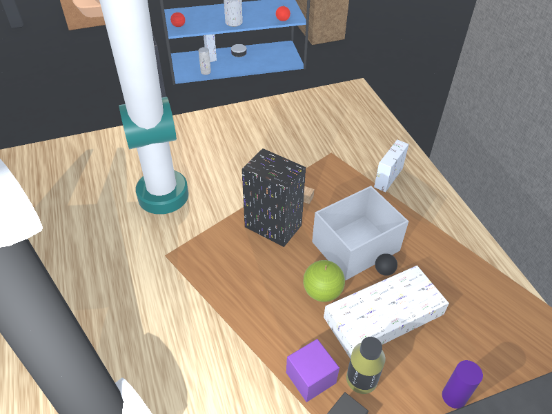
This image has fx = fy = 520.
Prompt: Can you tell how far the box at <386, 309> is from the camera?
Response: 859 mm

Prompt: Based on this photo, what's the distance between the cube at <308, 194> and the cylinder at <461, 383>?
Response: 464 mm

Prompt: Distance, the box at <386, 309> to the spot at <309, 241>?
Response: 212 mm

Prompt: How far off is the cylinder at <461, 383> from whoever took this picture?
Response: 735 mm

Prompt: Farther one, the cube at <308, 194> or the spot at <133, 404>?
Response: The cube at <308, 194>

